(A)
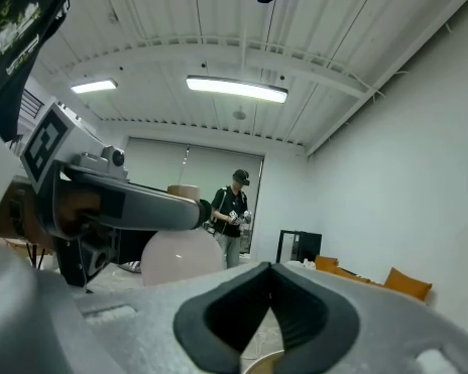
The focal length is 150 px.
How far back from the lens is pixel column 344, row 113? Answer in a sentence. The image puts pixel column 344, row 113 at a depth of 1.74 m.
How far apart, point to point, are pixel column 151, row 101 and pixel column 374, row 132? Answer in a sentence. The segment joining pixel column 151, row 101 and pixel column 374, row 132 has a length of 3.91 m.
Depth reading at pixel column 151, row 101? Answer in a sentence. Pixel column 151, row 101 has a depth from the camera of 2.86 m.
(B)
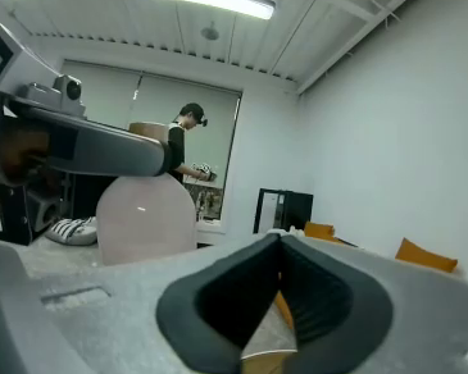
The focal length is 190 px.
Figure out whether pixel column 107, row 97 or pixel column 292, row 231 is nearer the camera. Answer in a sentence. Pixel column 292, row 231 and pixel column 107, row 97 differ in depth, and the closer of them is pixel column 292, row 231.
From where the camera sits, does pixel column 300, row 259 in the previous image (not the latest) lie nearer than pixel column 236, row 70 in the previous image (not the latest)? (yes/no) no
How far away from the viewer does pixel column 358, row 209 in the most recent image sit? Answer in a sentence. Looking through the camera, pixel column 358, row 209 in the most recent image is about 1.62 m away.
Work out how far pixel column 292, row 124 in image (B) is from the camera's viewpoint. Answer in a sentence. The distance between the lens and pixel column 292, row 124 in image (B) is 3.13 m.
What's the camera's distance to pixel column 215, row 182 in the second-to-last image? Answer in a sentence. Pixel column 215, row 182 in the second-to-last image is at a depth of 3.55 m.
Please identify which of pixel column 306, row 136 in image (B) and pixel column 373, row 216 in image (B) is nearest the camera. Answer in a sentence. Depth-wise, of pixel column 306, row 136 in image (B) and pixel column 373, row 216 in image (B), the nearer is pixel column 373, row 216 in image (B).
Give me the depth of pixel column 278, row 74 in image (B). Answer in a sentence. The range from the camera to pixel column 278, row 74 in image (B) is 2.91 m.
